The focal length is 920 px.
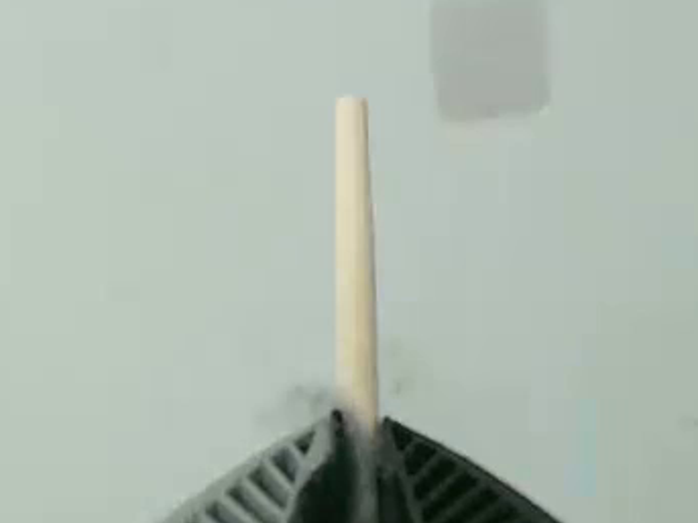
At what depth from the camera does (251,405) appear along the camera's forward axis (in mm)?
475

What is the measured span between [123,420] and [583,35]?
0.291 m

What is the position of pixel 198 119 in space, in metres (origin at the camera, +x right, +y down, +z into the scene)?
(-0.066, -0.063, 0.412)

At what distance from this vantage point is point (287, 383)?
476 mm

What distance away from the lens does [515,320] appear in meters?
0.494

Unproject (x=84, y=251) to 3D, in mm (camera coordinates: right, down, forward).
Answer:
(-117, -5, 421)

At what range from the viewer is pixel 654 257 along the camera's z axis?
0.500 metres

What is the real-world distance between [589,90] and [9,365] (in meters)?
0.304

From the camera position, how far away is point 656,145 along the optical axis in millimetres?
475

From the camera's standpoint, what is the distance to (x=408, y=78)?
430 mm

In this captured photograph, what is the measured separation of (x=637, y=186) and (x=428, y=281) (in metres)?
0.123

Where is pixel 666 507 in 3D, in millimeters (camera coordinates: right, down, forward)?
(199, 154, 569)

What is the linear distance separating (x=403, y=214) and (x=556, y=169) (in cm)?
8.3

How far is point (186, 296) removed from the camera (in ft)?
1.451

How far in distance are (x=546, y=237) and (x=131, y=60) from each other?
223 mm

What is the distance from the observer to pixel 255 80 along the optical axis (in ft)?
1.355

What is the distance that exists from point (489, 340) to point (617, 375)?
88 millimetres

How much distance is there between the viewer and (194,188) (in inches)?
16.67
